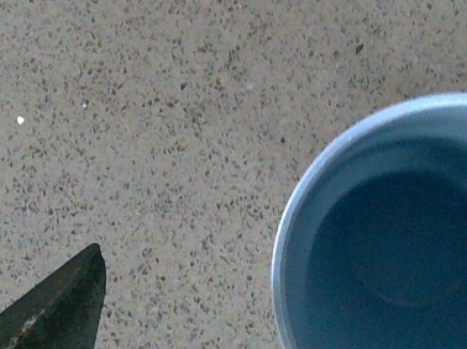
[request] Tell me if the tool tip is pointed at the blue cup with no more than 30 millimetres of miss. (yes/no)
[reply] no
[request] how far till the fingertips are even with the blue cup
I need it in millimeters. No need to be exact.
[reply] 82 millimetres
